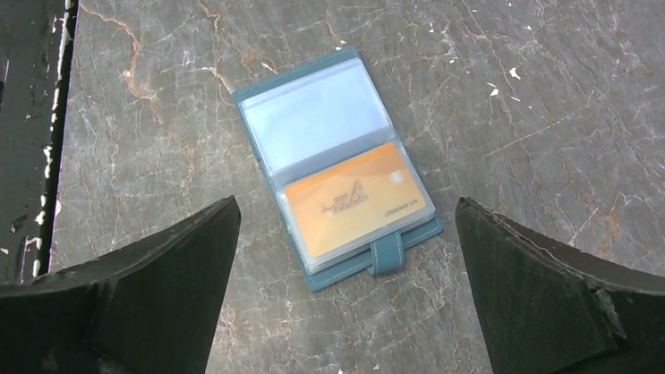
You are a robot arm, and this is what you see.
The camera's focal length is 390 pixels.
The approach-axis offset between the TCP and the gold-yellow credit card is 2.6 inches.
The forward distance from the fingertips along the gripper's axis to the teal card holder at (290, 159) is 3.6 inches.
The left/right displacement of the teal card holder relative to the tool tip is 1.6 inches left.
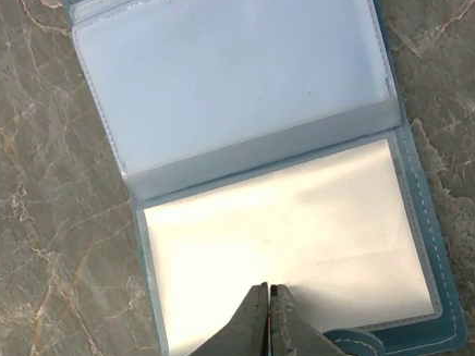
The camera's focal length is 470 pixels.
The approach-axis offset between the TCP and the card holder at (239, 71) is 2.3 inches.
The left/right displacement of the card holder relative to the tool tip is 0.4 inches left.
